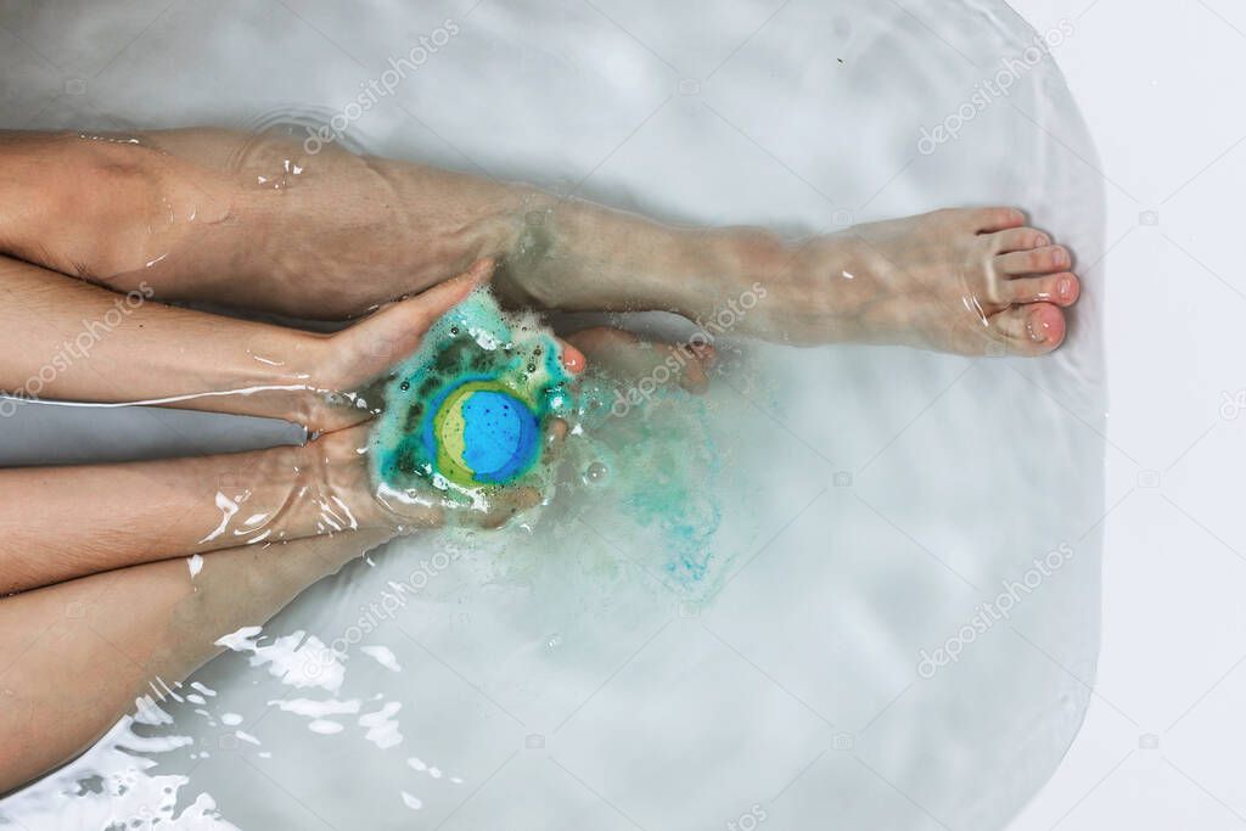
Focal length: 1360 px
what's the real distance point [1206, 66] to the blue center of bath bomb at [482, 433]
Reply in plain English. Approximately 499 millimeters.
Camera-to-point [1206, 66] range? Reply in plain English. Looks like 839 millimeters.
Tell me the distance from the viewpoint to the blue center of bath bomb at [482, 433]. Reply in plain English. About 778 millimeters.
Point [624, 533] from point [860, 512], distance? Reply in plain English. Roughly 154 millimeters.
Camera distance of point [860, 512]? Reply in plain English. 881 millimeters, roughly.
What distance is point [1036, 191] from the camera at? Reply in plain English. Close to 865 millimeters.
